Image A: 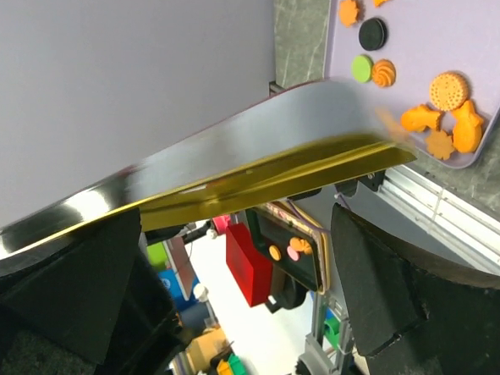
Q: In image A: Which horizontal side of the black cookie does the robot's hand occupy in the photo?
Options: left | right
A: left
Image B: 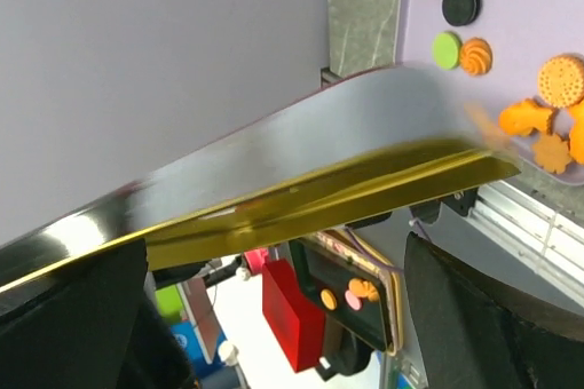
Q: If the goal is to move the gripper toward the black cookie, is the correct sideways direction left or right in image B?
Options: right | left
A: right
